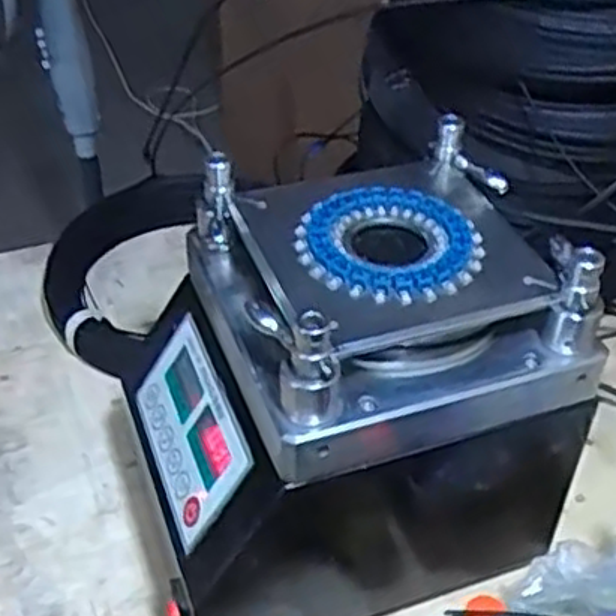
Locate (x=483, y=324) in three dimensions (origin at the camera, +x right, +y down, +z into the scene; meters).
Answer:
(0.107, 0.010, 0.544)

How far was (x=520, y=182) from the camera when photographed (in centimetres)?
82.2

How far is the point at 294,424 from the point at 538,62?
1.316ft

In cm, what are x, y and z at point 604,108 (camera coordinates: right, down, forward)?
(25.2, -16.9, 75.7)

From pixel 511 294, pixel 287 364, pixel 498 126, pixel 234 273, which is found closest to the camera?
pixel 287 364

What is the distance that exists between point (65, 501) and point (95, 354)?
0.170 metres

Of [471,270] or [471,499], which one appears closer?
[471,270]

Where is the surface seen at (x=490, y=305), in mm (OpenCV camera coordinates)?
(111, -2, 540)

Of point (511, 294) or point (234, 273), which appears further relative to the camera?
point (234, 273)

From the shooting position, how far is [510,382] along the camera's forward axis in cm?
54.0

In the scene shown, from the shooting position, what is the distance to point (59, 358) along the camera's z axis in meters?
0.872

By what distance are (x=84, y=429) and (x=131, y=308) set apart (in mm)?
200

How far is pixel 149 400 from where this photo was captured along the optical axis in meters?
0.670

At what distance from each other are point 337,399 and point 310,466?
0.042m

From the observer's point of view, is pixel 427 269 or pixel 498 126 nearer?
pixel 427 269

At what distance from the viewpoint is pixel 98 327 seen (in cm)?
87.7

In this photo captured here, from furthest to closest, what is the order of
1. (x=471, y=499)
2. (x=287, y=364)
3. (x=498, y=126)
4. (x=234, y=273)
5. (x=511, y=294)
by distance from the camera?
(x=498, y=126)
(x=471, y=499)
(x=234, y=273)
(x=511, y=294)
(x=287, y=364)

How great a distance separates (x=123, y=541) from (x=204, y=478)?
17.4 centimetres

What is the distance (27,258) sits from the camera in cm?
99.3

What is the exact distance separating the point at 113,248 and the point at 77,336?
185mm

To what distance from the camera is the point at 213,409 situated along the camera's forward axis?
59.8 centimetres

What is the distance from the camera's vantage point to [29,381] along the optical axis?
0.850m

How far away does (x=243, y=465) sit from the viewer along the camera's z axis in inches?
22.00
